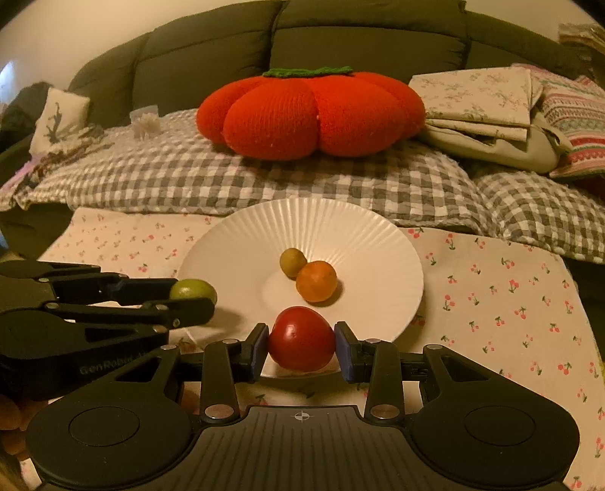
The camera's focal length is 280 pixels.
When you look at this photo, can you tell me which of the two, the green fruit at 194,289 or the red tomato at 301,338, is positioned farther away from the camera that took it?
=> green fruit
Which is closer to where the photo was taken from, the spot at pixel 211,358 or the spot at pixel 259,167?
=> spot at pixel 211,358
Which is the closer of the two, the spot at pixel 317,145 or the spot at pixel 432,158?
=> spot at pixel 317,145
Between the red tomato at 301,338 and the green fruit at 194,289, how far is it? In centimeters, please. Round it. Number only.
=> 10
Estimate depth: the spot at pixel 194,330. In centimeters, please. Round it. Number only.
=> 19
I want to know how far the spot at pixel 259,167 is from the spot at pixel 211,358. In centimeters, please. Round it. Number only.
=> 33
